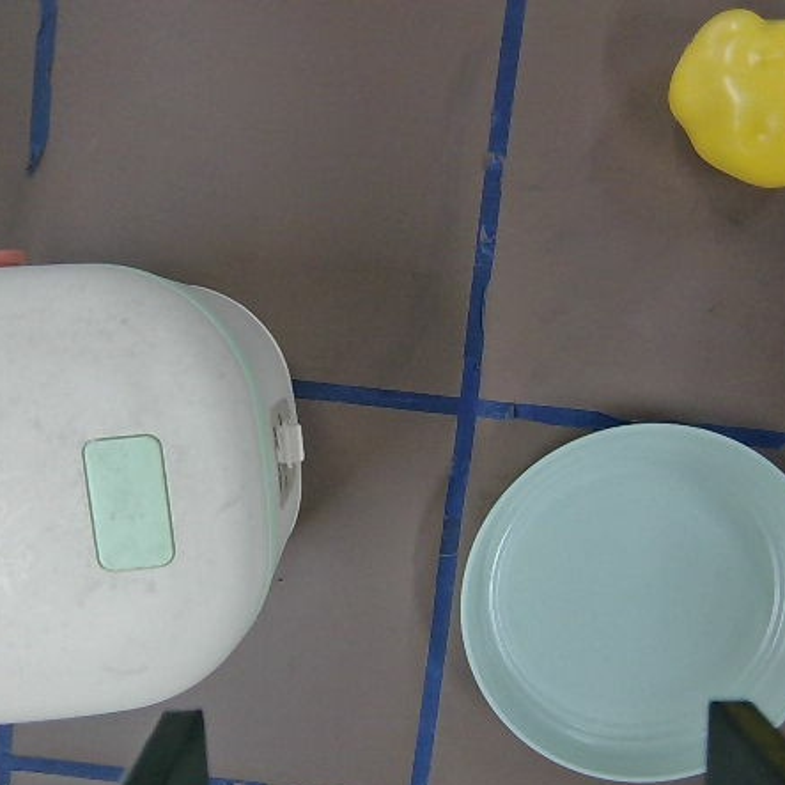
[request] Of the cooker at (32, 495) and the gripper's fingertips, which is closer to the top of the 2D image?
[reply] the cooker at (32, 495)
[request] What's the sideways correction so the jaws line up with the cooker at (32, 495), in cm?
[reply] left by 13
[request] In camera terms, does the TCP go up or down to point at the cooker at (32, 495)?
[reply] up
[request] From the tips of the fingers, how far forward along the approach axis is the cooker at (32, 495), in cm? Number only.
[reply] 11
